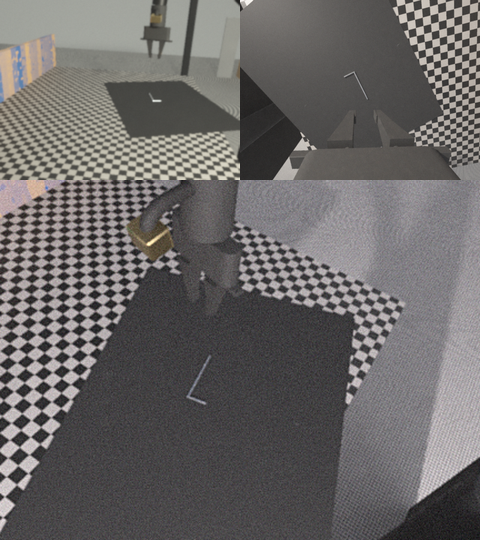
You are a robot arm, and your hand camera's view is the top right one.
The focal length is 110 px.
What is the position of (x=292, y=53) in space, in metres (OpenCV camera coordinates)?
(-0.165, -0.089, 0.270)

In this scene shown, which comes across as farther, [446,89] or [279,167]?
[279,167]

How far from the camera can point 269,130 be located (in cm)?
57.8

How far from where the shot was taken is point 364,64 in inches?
11.04

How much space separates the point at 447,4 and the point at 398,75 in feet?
0.61

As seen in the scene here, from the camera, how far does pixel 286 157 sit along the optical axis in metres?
0.64

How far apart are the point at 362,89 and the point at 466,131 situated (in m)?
0.35

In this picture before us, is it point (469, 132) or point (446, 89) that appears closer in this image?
point (446, 89)

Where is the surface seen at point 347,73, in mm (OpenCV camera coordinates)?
(-32, -42, 286)

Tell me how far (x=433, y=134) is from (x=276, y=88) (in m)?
0.47

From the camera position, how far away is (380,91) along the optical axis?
0.30 metres

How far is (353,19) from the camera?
253 mm

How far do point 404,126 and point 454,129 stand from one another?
0.15 meters

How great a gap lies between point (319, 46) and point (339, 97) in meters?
0.14

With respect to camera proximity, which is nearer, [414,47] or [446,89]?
[414,47]

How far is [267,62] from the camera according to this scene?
0.902ft

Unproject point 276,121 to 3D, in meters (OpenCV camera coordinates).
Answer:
(-0.373, 0.141, 0.498)

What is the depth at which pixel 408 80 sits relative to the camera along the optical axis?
0.29 m

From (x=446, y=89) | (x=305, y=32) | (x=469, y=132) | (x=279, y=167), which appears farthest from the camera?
(x=279, y=167)

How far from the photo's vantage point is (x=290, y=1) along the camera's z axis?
0.791 feet

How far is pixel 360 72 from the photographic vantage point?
0.937 ft

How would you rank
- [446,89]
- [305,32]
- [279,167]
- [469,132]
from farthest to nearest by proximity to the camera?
1. [279,167]
2. [469,132]
3. [446,89]
4. [305,32]

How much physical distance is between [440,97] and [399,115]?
0.12 metres
